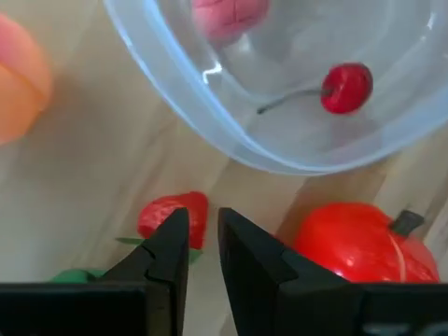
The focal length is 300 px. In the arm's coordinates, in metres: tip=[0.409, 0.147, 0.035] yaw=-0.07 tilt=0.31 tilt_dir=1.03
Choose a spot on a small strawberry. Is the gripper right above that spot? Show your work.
Small strawberry: pixel (198, 209)
Going straight down, the gripper lands at: (193, 206)
Gap right in the picture ~ 0.002 m
Gap up in the picture ~ -0.001 m
Picture right, in the arm's axes = (cos(yaw), sin(yaw)) = (cos(-0.07), sin(-0.07)) = (0.998, -0.070)
Picture up, in the arm's axes = (-sin(yaw), cos(yaw)) = (0.070, 0.998)
Move = gap right * picture right + gap up * picture up = 0.002 * (0.998, -0.070) + (-0.001) * (0.070, 0.998) = (0.002, -0.001) m
Target = tip + move = (0.409, 0.147) + (0.002, -0.001) = (0.411, 0.146) m
Length of the move = sqrt(0.002**2 + (-0.001)**2) = 0.002 m
Lined up (within 0.02 m)? 0.002 < 0.02, so yes
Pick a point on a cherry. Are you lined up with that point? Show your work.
Cherry: pixel (346, 88)
Going straight down, the gripper lands at: (193, 206)
Gap right in the picture ~ 0.074 m
Gap up in the picture ~ 0.056 m
Picture right, in the arm's axes = (cos(yaw), sin(yaw)) = (cos(-0.07), sin(-0.07)) = (0.998, -0.070)
Picture up, in the arm's axes = (-sin(yaw), cos(yaw)) = (0.070, 0.998)
Move = gap right * picture right + gap up * picture up = 0.074 * (0.998, -0.070) + 0.056 * (0.070, 0.998) = (0.078, 0.051) m
Target = tip + move = (0.409, 0.147) + (0.078, 0.051) = (0.487, 0.198) m
Length of the move = sqrt(0.078**2 + 0.051**2) = 0.093 m
Lined up (within 0.02 m)? 0.093 >= 0.02, so no
